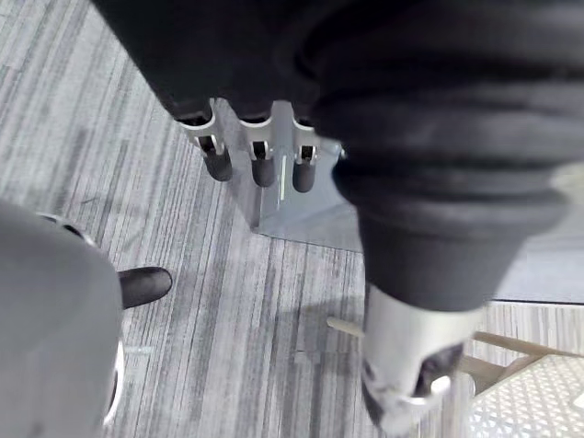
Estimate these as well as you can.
* **depth of the surface at (6,381):** 10 cm.
* **distance from camera to the surface at (302,310):** 68 cm.
* **camera range to the surface at (199,289):** 59 cm.
* **true distance the surface at (6,381) to the surface at (199,289):** 51 cm.
